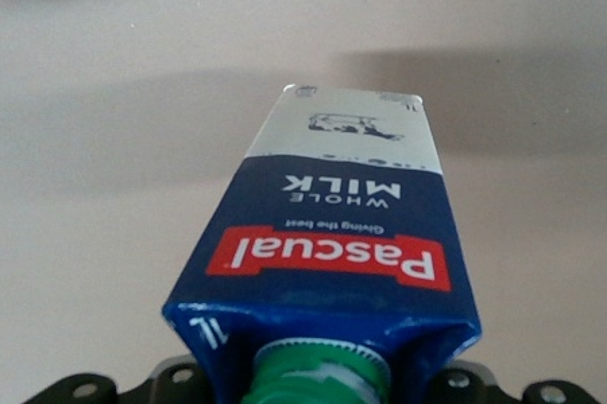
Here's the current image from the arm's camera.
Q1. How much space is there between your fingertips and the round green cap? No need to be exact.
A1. 61 millimetres

